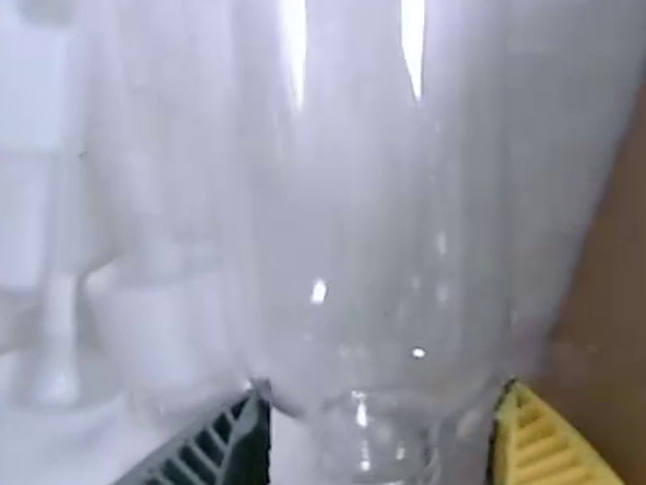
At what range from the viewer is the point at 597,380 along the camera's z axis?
0.123 metres

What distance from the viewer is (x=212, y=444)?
4.36 inches

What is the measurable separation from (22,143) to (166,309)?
3.7cm

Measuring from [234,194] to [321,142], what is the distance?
19mm

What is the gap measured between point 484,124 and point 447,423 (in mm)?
59

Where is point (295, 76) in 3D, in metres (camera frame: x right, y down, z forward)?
(-0.005, -0.029, 0.134)

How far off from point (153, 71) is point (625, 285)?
8.8 centimetres

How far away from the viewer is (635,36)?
5.53 inches

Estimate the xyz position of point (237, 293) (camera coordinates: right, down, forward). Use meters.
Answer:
(-0.016, 0.010, 0.138)

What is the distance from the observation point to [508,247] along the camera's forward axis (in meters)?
0.144

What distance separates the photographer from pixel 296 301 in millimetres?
140

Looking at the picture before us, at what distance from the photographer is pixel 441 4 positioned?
13.6 cm

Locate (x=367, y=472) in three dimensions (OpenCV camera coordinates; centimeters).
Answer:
(0.9, 4.6, 14.5)

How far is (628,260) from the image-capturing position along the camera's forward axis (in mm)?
125

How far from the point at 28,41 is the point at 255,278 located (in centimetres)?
5.5

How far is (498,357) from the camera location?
147mm

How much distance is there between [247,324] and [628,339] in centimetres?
6.7

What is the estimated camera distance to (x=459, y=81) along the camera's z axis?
13.8cm
